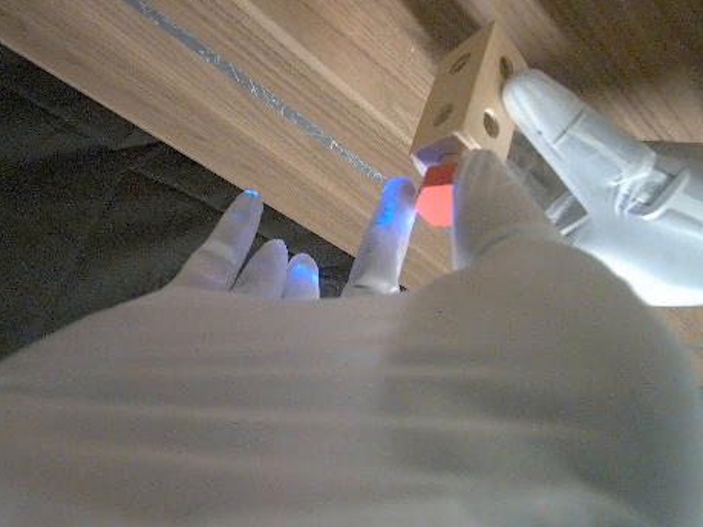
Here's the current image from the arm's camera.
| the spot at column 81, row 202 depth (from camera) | 0.46 m |
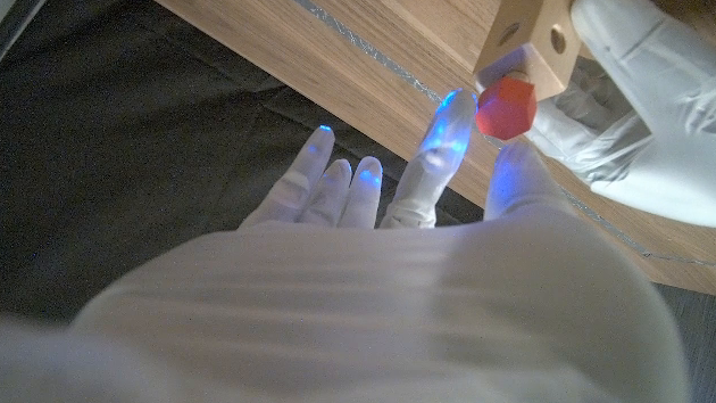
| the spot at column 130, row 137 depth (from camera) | 0.49 m |
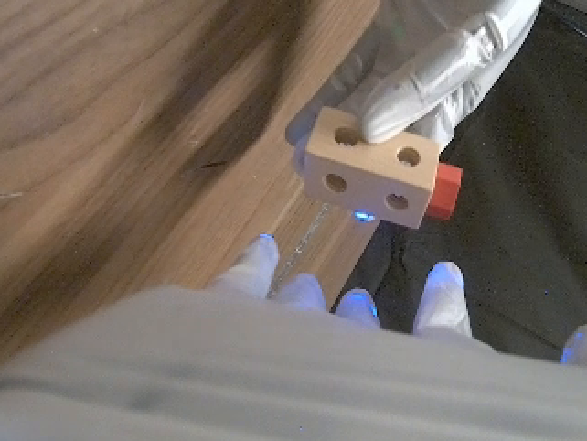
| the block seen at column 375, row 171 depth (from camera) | 0.19 m |
